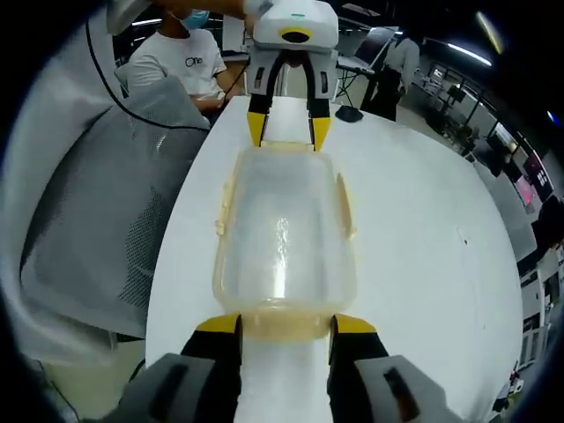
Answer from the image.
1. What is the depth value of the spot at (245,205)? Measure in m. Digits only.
0.234
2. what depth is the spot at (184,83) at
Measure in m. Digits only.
0.518
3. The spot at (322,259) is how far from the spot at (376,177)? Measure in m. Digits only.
0.232
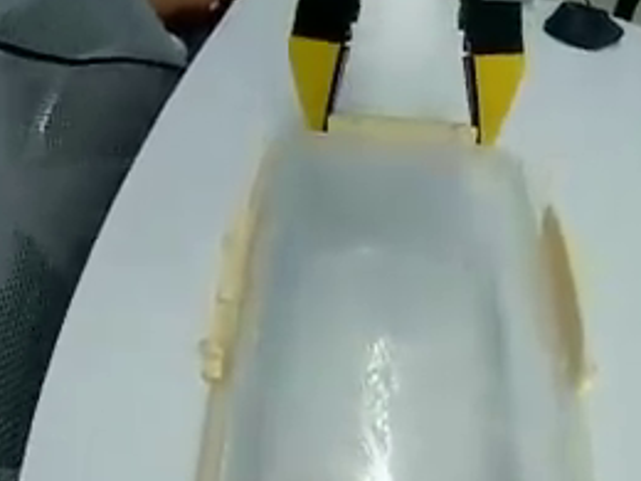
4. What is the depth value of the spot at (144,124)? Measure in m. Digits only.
0.371
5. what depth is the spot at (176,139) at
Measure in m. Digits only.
0.334
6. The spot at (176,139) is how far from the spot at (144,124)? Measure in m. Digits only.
0.056
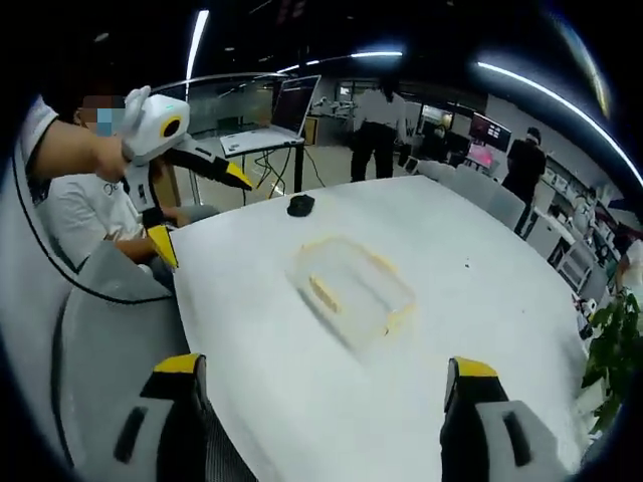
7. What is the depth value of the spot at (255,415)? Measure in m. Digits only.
0.189
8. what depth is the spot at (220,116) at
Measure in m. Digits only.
3.964
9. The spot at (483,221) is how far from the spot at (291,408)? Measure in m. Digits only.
0.922
